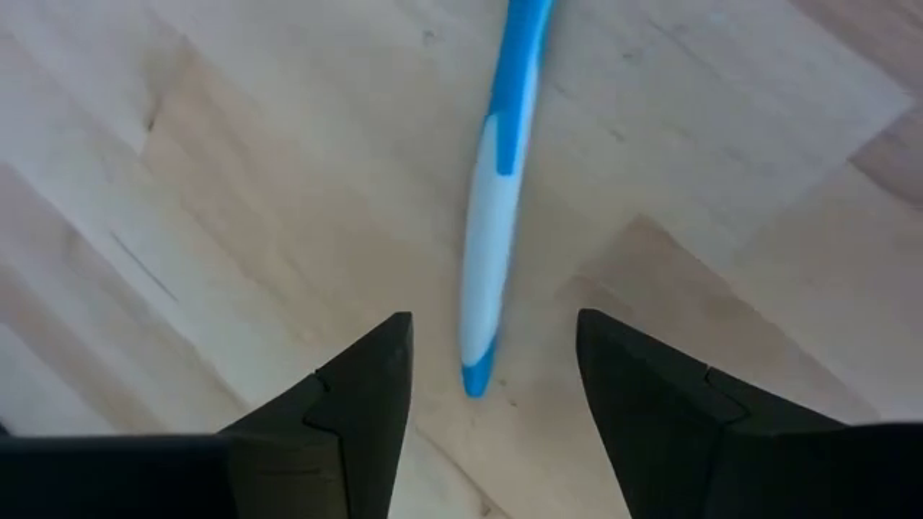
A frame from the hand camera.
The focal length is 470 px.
How far off are the gripper fingertips from the white-blue toothbrush @ 492,202? A rough figure will do. Answer: 0.03 m
